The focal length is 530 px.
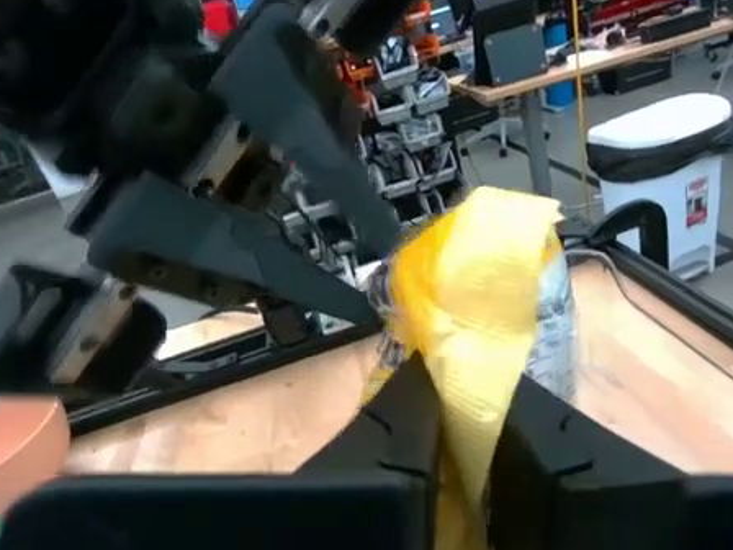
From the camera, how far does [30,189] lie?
530.4 cm

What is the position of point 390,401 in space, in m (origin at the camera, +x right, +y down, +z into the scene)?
(0.004, 0.019, 0.077)

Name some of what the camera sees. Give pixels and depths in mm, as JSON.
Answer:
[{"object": "yellow wrapper", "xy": [480, 313], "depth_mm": 86}]

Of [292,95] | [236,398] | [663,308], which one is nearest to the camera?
[292,95]

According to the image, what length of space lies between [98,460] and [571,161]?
3.022 m

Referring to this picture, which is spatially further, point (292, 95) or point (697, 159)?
point (697, 159)

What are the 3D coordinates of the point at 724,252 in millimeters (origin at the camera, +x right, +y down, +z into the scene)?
(1394, -86, 1970)

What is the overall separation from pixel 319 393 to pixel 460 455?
1.530 ft

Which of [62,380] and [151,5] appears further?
[62,380]

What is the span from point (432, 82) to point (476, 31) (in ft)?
0.804

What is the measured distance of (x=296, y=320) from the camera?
0.583m

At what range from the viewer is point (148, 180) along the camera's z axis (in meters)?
0.143

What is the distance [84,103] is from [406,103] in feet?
6.585

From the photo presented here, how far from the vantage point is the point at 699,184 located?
1.655m

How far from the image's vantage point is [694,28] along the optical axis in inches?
79.66

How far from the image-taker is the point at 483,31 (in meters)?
1.959

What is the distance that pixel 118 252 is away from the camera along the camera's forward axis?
0.143m

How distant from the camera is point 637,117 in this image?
5.720 feet
